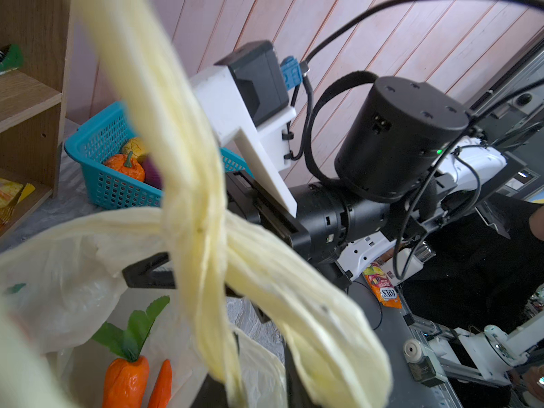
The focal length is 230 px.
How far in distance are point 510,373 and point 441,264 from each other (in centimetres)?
38.1

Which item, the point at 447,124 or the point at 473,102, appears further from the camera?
the point at 473,102

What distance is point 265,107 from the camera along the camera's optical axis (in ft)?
0.40

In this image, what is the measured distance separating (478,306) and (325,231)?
1.22 m

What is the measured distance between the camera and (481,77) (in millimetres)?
606

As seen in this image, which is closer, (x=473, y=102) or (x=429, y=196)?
(x=429, y=196)

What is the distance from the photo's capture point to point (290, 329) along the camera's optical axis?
73 mm

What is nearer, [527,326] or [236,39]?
[236,39]

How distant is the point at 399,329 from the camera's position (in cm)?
68.7

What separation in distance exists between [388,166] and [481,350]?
1.01m

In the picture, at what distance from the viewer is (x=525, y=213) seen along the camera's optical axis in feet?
3.11

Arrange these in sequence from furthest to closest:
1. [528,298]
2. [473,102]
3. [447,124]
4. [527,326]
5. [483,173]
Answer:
[528,298]
[527,326]
[473,102]
[483,173]
[447,124]

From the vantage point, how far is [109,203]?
0.38m

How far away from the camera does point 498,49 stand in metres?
0.57

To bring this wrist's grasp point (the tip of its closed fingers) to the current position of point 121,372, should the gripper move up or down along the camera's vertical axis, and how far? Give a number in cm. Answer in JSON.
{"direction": "down", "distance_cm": 9.5}

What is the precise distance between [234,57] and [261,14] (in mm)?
489

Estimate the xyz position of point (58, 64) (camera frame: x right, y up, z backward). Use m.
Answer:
(-0.243, 0.148, -0.252)

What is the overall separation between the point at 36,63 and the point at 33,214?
0.20 metres

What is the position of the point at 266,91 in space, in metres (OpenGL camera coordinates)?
(-0.003, 0.053, -0.118)

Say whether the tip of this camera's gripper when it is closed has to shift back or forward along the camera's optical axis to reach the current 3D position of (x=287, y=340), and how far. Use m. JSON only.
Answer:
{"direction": "back", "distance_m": 0.020}

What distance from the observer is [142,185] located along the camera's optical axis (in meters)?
0.34

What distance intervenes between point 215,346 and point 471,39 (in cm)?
78.8

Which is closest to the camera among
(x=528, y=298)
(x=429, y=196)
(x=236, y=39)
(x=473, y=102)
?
(x=429, y=196)

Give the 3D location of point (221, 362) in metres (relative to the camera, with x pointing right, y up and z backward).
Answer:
(-0.016, -0.046, -0.069)

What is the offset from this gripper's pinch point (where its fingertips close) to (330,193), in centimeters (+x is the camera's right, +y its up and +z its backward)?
(5.1, 6.1, -8.9)

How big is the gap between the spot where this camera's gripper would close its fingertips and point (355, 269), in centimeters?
35.7

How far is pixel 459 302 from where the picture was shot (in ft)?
3.35
